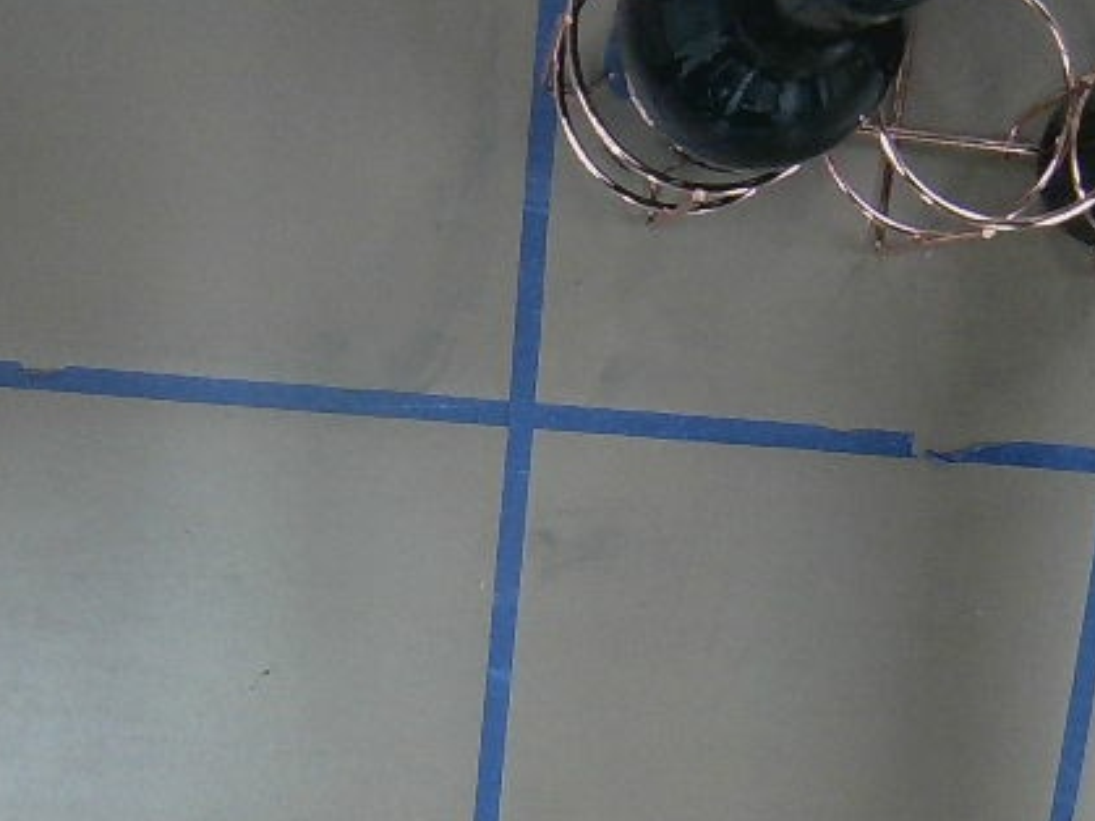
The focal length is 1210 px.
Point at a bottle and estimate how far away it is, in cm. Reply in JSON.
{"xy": [761, 32], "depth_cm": 25.9}
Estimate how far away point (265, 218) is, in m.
0.448
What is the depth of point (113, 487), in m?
0.464
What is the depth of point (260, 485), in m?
0.465
